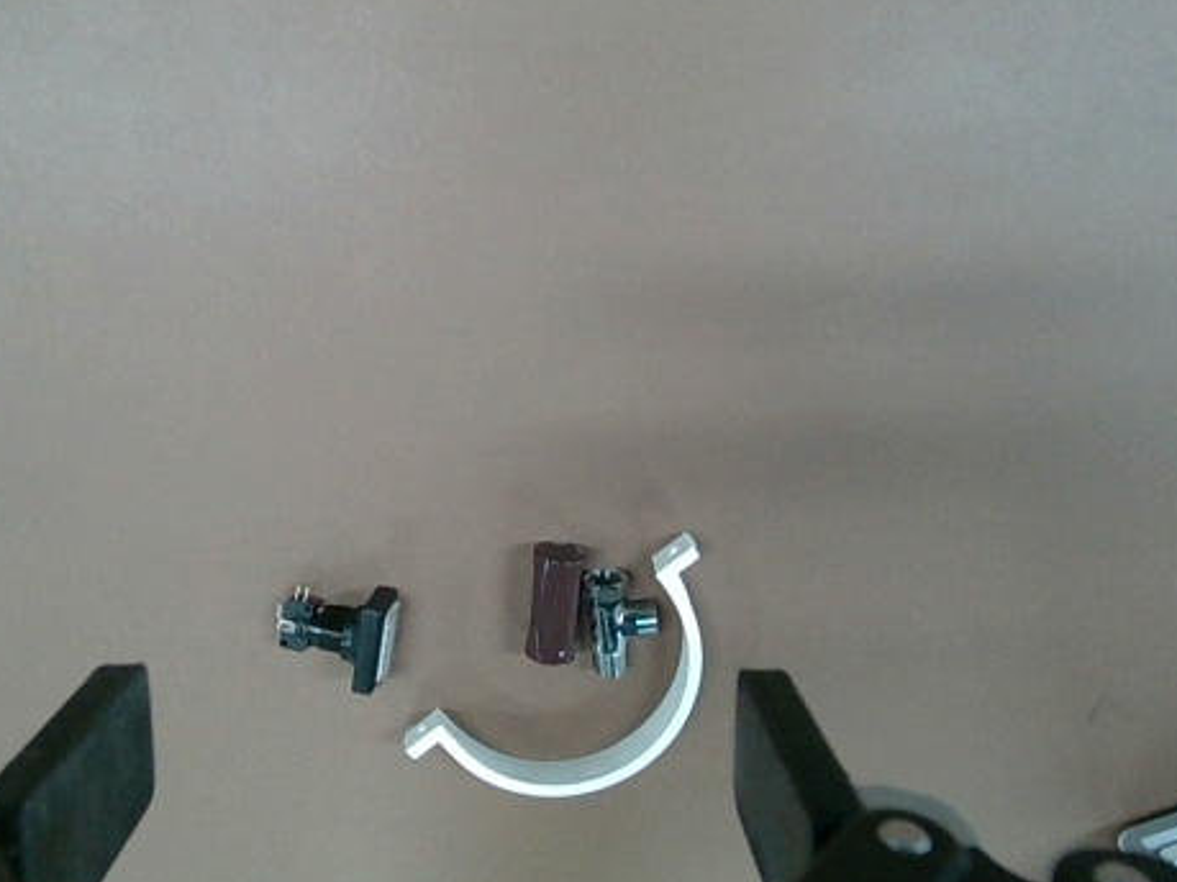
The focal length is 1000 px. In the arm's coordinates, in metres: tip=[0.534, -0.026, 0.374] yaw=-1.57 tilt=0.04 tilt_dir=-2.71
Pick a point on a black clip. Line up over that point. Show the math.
Black clip: at (350, 632)
Spot straight below the gripper: (475, 378)
Offset right in the image: about -0.071 m
Offset up in the image: about -0.136 m
Image right, in the arm's axes = (cos(yaw), sin(yaw)) = (cos(-1.57), sin(-1.57)) = (0.001, -1.000)
Image up, in the arm's axes = (-sin(yaw), cos(yaw)) = (1.000, 0.001)
Move = offset right * image right + offset up * image up = -0.071 * (0.001, -1.000) + (-0.136) * (1.000, 0.001) = (-0.136, 0.071) m
New position = tip + move = (0.534, -0.026) + (-0.136, 0.071) = (0.398, 0.045) m
Distance to move = sqrt((-0.136)^2 + 0.071^2) = 0.153 m
Already lined up (within 0.02 m)? 0.153 >= 0.02, so no
